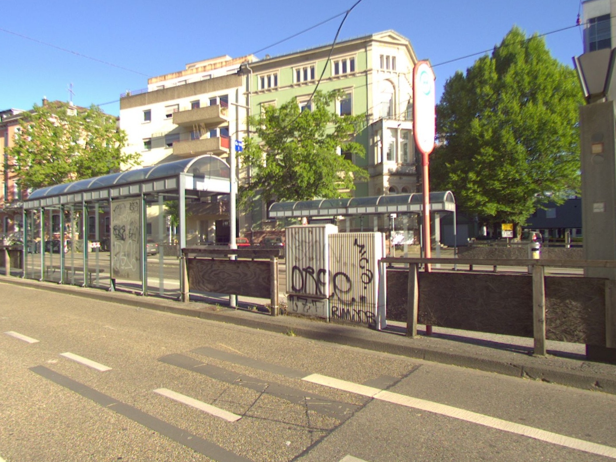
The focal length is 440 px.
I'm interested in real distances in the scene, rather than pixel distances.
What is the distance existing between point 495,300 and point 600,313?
3.19 feet

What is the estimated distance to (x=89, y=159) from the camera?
40105mm

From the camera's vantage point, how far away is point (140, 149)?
42.3m

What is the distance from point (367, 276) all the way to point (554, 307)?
2235 mm

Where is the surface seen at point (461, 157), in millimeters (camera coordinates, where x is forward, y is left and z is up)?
(30966, -10392, 4887)

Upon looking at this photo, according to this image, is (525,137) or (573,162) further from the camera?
(573,162)

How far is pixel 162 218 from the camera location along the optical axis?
355 inches

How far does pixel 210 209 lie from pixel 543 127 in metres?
24.9

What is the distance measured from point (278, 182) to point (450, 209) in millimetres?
15037

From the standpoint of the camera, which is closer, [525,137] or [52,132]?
[525,137]

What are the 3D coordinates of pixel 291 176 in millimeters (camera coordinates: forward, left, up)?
(29628, 1143, 3573)

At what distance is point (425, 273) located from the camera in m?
5.88

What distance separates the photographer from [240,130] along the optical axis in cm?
803

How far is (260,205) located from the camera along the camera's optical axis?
3717 centimetres

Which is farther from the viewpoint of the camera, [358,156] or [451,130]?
[358,156]

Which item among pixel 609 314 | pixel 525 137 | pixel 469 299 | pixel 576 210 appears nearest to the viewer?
pixel 609 314

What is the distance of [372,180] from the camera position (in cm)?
3343

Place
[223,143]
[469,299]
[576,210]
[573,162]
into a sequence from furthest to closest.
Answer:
[576,210], [223,143], [573,162], [469,299]

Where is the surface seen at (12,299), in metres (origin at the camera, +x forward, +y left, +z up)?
(9.91, 7.13, -1.60)

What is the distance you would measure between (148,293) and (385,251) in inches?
241

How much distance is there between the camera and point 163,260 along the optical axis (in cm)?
904

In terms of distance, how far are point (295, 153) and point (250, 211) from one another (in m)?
5.86

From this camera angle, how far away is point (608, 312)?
4.69m
